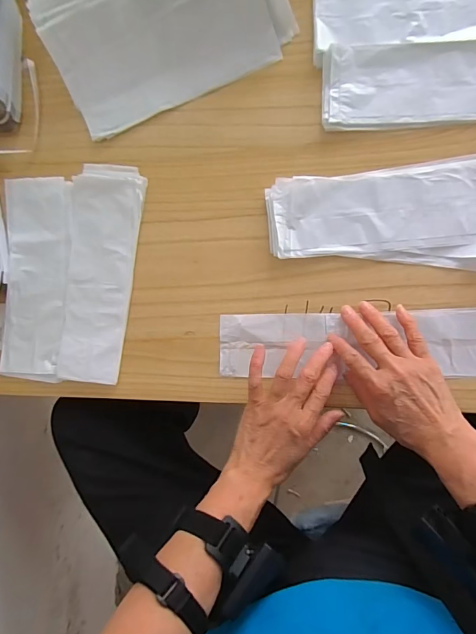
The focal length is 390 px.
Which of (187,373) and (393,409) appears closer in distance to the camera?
(393,409)

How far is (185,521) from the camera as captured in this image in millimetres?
351

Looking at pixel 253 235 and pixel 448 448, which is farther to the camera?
pixel 253 235

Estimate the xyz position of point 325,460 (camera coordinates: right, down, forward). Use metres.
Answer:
(0.205, 0.335, 0.894)

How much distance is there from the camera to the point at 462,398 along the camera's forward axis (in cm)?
41.5

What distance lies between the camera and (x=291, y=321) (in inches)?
17.66

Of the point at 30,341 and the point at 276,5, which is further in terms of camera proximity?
the point at 30,341

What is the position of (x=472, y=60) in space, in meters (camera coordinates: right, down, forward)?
(0.246, -0.267, 0.417)

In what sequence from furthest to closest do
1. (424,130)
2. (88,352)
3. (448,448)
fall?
(88,352) → (424,130) → (448,448)

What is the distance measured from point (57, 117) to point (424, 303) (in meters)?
0.494

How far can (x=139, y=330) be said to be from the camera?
1.574ft

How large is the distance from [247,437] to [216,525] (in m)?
0.087

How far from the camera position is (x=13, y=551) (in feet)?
2.040

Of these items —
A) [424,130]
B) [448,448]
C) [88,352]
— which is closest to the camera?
[448,448]

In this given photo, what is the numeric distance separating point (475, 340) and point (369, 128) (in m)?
0.257

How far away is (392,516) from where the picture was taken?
1.433 feet

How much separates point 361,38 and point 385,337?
1.070 feet

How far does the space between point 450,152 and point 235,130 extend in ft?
0.788

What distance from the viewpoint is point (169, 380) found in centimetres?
47.1

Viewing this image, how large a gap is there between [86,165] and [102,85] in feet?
0.298

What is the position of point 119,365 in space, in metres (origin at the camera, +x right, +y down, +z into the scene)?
(-0.144, 0.061, 0.479)

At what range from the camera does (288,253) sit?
445mm

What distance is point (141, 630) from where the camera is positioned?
277mm
